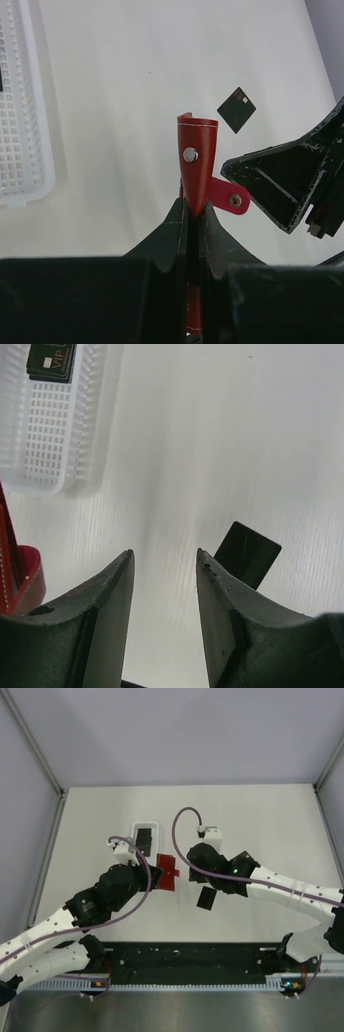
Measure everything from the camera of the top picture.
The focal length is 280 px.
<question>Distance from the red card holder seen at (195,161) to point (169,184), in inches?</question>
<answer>About 10.8 in</answer>
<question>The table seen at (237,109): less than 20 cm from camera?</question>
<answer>No</answer>
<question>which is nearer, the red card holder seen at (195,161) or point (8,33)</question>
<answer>The red card holder seen at (195,161)</answer>
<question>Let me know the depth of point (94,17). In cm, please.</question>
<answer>About 39.6 cm</answer>
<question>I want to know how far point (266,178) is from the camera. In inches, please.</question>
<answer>About 8.2 in</answer>
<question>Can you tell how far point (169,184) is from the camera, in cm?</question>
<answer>About 39.1 cm</answer>
